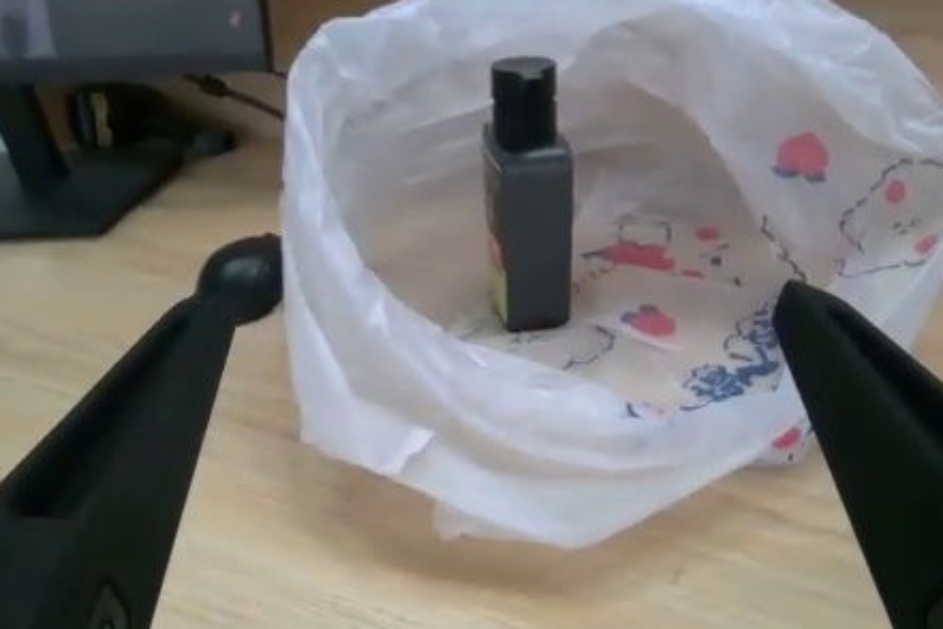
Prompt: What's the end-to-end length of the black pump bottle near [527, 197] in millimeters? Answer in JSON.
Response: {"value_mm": 138}

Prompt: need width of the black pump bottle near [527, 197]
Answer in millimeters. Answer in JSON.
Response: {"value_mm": 42}

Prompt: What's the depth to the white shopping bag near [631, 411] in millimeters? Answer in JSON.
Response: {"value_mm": 306}

